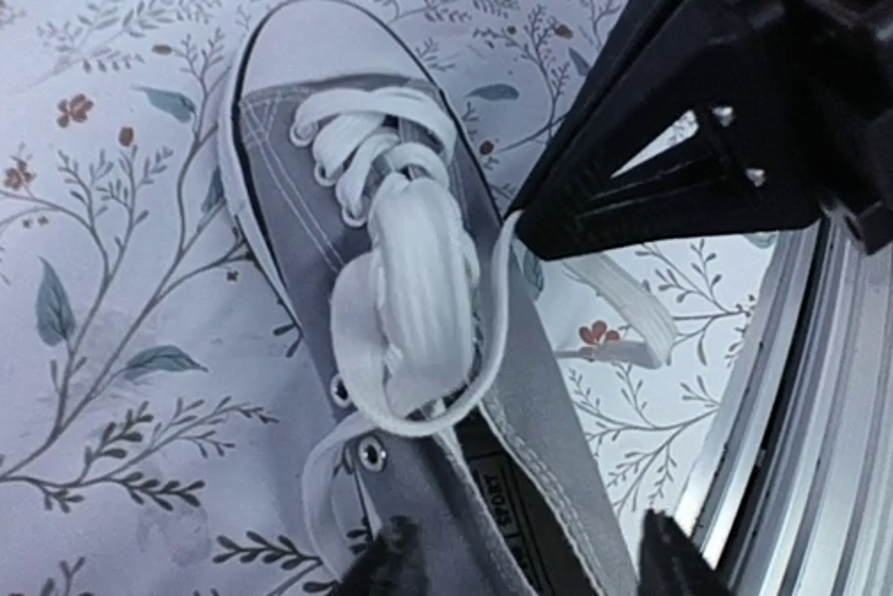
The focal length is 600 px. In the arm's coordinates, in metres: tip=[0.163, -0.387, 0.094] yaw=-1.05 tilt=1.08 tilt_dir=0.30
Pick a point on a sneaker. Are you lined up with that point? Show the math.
Sneaker: pixel (356, 191)
Spot straight below the gripper: (478, 553)
Offset right in the picture ≈ -0.038 m
Offset up in the picture ≈ 0.089 m
Picture right, in the arm's axes = (cos(yaw), sin(yaw)) = (cos(-1.05), sin(-1.05)) = (0.498, -0.867)
Picture up, in the arm's axes = (-sin(yaw), cos(yaw)) = (0.867, 0.498)
Move = offset right * picture right + offset up * picture up = -0.038 * (0.498, -0.867) + 0.089 * (0.867, 0.498) = (0.058, 0.077) m
New position = tip + move = (0.163, -0.387) + (0.058, 0.077) = (0.221, -0.310) m
Distance to move = sqrt(0.058^2 + 0.077^2) = 0.096 m
Lined up (within 0.02 m)? 0.096 >= 0.02, so no
